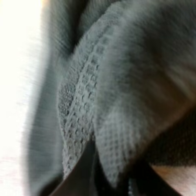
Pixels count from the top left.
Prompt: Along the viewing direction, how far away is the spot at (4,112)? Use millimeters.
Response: Approximately 304 millimeters

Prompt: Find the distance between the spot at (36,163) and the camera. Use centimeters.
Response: Approximately 28.3 centimeters

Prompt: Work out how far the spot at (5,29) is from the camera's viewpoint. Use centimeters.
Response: Approximately 31.5 centimeters

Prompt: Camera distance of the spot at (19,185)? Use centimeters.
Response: Approximately 27.8 centimeters

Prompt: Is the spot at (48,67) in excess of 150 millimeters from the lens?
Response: Yep

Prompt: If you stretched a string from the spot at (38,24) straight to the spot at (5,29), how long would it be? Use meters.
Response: Approximately 0.059 meters

